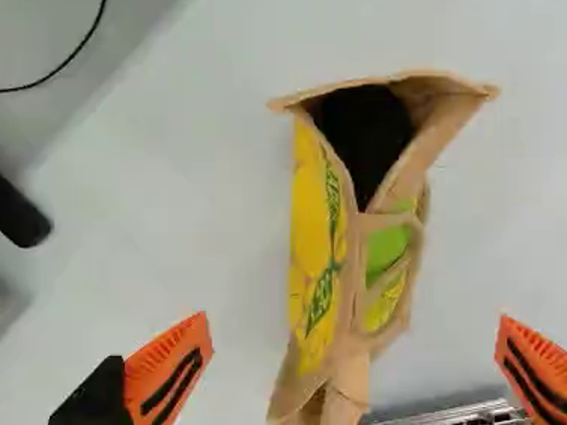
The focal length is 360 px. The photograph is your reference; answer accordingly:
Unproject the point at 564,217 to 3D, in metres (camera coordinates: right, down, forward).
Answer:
(0.504, 0.004, 0.569)

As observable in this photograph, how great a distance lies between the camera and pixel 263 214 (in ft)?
2.247

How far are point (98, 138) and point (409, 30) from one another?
1.905 ft

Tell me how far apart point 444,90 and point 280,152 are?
1.210 ft

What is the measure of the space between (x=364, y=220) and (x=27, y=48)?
713mm

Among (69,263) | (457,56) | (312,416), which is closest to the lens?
(312,416)

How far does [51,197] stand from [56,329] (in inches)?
10.52

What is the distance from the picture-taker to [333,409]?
41.6 centimetres

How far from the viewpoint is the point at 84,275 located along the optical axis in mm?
777

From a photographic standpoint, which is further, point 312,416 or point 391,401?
point 391,401

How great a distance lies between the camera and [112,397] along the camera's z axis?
0.115m

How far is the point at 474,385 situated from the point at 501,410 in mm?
73

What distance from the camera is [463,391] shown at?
63.9cm

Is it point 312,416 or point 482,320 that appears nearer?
point 312,416

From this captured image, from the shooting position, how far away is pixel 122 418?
10.8 centimetres

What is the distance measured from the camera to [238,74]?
0.670 meters

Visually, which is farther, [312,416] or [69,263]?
[69,263]

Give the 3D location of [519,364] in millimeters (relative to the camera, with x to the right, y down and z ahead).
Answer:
(87, 56, 116)

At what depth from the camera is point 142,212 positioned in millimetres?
737

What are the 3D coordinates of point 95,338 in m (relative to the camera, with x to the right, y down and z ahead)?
(-0.371, 0.258, 0.787)

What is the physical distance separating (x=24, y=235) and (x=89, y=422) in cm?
77.5

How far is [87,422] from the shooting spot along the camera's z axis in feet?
0.345

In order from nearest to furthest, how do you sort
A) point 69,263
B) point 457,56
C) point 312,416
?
point 312,416 < point 457,56 < point 69,263
